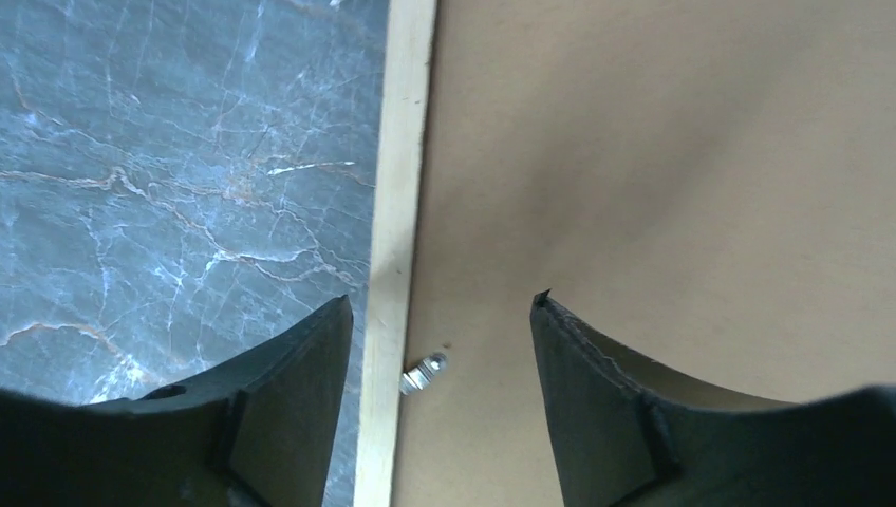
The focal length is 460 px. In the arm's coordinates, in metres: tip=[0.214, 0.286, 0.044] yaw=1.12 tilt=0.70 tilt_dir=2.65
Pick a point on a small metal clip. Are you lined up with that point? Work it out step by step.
Small metal clip: at (418, 375)
Going straight down, the gripper lands at: (438, 281)
Gap right in the image: about -0.009 m
Gap up in the image: about -0.040 m
Image right, in the arm's axes = (cos(yaw), sin(yaw)) = (cos(1.12), sin(1.12)) = (0.436, 0.900)
Image up, in the arm's axes = (-sin(yaw), cos(yaw)) = (-0.900, 0.436)
Move = gap right * image right + gap up * image up = -0.009 * (0.436, 0.900) + (-0.040) * (-0.900, 0.436) = (0.032, -0.026) m
Goal = tip + move = (0.214, 0.286) + (0.032, -0.026) = (0.246, 0.260) m
Distance to move = sqrt(0.032^2 + (-0.026)^2) = 0.041 m
Lined up (within 0.02 m)? 0.041 >= 0.02, so no
